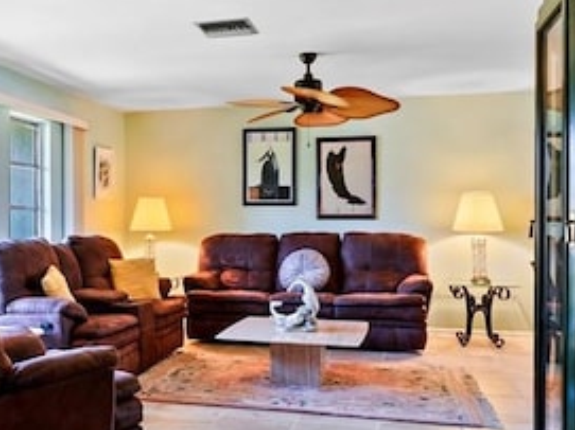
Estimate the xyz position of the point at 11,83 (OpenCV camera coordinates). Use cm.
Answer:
(-228, -108, 518)

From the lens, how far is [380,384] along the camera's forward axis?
473cm

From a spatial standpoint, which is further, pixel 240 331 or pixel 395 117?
pixel 395 117

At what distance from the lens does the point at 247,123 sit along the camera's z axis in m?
7.18

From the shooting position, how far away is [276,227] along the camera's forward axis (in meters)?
7.24

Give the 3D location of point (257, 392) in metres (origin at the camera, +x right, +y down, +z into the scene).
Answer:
(-0.22, 1.20, 4.40)

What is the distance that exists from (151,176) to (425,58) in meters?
3.46

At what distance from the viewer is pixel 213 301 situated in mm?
6163

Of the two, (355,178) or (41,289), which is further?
(355,178)

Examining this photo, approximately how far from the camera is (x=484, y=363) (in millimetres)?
5544

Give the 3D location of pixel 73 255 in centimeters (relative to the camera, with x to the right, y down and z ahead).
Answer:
(-184, 34, 540)

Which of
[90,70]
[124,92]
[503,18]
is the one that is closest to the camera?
[503,18]

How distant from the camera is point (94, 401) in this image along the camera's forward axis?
8.39 ft

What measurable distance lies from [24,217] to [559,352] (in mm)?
4821

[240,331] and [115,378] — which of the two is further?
[240,331]

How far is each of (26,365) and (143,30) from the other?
2597mm

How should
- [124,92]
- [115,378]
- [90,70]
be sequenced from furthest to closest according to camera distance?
[124,92] > [90,70] > [115,378]

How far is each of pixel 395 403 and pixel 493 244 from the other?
3077 millimetres

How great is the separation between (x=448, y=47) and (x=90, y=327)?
3.27m

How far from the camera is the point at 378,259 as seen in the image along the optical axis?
652 cm

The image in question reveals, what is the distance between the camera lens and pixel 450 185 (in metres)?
6.95

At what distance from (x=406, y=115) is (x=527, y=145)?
3.88 ft

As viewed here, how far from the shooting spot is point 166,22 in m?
4.12
